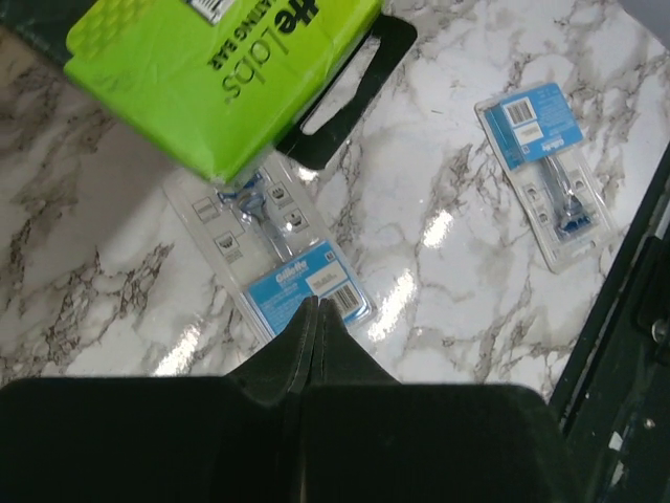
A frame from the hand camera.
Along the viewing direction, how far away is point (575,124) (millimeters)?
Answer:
Looks like 433mm.
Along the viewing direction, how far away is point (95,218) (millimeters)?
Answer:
Looks like 328mm.
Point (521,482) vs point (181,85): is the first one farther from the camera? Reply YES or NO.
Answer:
NO
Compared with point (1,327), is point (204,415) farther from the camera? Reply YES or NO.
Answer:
NO
